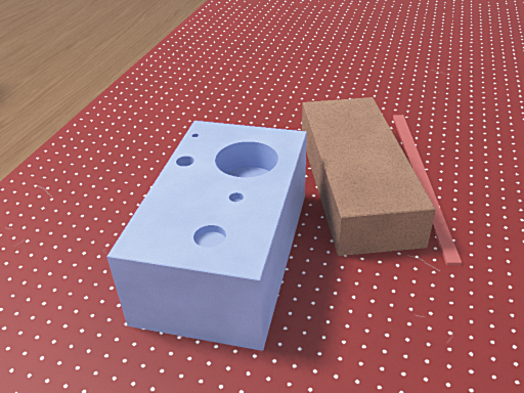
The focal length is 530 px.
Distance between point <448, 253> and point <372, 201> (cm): 7.3 centimetres
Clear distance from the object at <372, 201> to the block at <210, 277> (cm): 1.3 centimetres
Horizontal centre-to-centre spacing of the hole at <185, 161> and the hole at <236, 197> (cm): 6.1 centimetres
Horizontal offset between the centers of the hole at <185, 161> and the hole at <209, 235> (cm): 8.8 centimetres
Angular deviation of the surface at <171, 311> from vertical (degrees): 0 degrees
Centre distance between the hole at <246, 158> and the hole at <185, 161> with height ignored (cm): 4.7 centimetres
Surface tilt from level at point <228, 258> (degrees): 0 degrees
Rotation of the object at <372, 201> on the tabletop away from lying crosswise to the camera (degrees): 84 degrees
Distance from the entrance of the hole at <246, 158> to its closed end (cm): 2.5 centimetres
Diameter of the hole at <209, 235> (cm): 2.1 centimetres
